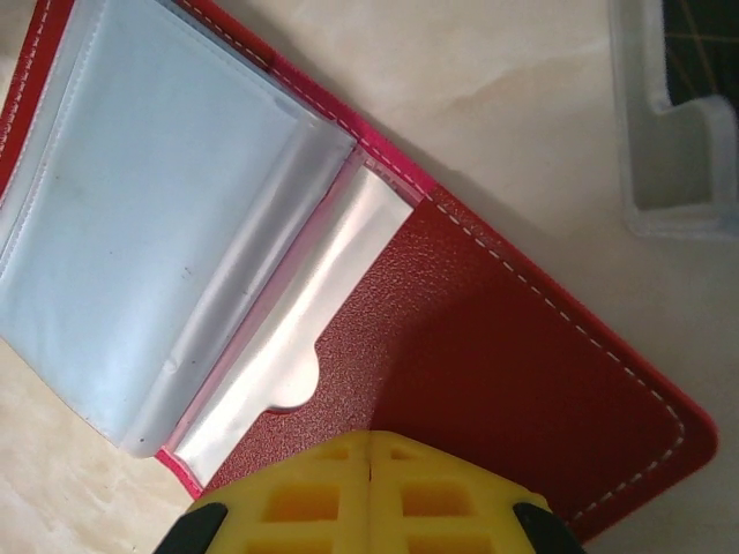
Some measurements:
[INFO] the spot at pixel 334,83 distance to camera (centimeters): 8.9
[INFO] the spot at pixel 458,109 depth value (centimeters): 8.0
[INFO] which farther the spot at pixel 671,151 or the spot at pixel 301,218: spot at pixel 301,218
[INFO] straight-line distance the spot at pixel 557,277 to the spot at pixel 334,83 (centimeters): 5.6
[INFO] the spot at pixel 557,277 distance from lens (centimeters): 7.6
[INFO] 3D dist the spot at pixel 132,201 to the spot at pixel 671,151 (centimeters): 10.1
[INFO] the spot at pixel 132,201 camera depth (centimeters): 9.9
